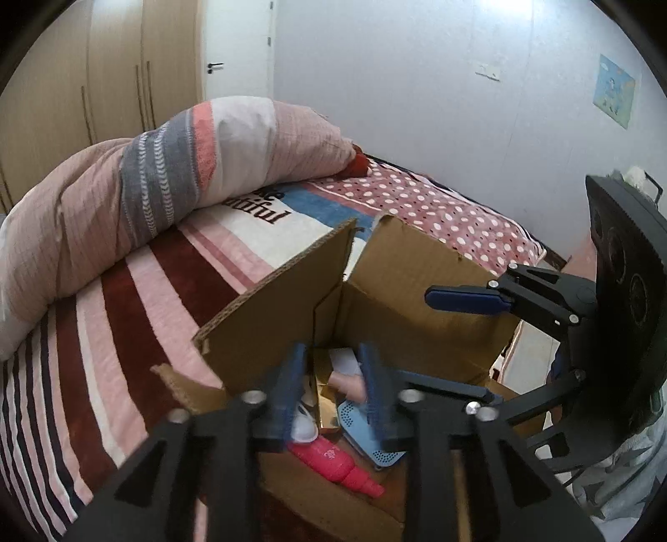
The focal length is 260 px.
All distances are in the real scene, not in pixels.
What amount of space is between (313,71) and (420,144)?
1262 mm

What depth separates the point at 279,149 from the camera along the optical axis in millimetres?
469

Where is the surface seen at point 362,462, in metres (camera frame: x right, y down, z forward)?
(0.029, 0.174, 0.201)

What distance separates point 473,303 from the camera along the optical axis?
14.7cm

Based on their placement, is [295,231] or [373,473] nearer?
[373,473]

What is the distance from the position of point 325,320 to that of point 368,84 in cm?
209.6

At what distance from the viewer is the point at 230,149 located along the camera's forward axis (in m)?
0.40

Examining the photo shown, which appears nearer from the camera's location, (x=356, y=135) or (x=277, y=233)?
(x=277, y=233)

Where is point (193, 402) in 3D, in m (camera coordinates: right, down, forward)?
(-0.057, 0.050, 0.085)

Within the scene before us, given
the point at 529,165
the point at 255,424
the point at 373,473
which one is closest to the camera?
the point at 255,424

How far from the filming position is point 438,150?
1547 mm

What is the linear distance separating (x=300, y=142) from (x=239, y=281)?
33.2 cm

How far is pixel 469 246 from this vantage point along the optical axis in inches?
17.43

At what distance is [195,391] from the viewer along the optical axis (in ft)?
0.31

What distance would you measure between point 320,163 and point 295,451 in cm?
56.1

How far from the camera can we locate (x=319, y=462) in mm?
182

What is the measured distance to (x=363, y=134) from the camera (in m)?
1.90
